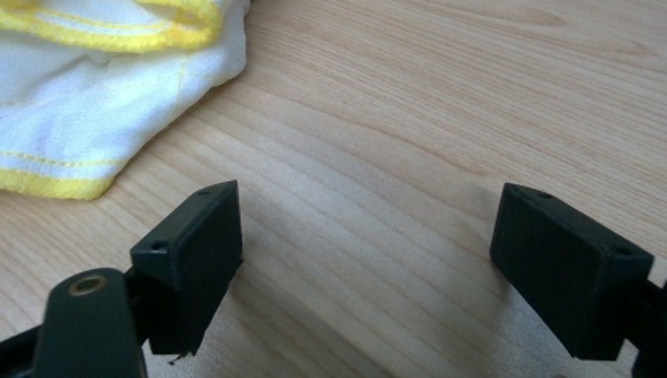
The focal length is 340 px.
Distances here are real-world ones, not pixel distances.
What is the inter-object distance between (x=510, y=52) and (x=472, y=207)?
0.256ft

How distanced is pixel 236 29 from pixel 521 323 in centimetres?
13.5

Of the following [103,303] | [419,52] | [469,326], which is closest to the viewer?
[103,303]

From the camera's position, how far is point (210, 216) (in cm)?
7.3

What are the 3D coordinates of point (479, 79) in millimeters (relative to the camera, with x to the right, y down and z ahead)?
(59, -44, 137)

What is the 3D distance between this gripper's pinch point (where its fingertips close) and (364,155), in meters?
0.020

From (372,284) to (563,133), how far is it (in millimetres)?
91

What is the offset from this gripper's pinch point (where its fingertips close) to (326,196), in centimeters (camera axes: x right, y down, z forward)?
(-1.1, -0.4, 0.0)

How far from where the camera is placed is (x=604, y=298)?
0.061 m

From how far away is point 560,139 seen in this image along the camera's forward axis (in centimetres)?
12.3

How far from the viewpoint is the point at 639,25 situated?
0.152 m

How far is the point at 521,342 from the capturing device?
3.61 inches

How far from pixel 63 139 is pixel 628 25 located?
0.765ft

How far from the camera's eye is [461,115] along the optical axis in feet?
0.420

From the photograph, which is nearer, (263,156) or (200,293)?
(200,293)

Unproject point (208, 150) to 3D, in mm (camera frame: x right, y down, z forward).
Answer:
(-44, -13, 121)

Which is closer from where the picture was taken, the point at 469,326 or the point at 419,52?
the point at 469,326

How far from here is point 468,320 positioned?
0.094 metres

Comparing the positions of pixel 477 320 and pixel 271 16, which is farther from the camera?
pixel 271 16

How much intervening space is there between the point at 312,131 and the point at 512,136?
0.073 metres

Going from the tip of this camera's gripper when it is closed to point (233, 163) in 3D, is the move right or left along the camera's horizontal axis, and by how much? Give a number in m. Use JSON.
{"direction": "left", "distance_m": 0.043}

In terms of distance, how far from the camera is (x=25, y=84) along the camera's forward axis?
124 millimetres

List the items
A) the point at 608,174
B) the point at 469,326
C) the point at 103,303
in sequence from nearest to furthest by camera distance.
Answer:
the point at 103,303, the point at 469,326, the point at 608,174

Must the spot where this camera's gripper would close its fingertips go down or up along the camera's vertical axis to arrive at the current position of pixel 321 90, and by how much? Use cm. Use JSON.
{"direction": "up", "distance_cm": 4.5}

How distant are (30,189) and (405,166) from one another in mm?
121

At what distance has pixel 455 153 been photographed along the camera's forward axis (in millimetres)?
120

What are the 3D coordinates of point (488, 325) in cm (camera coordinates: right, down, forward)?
(4.3, 3.8, 9.4)
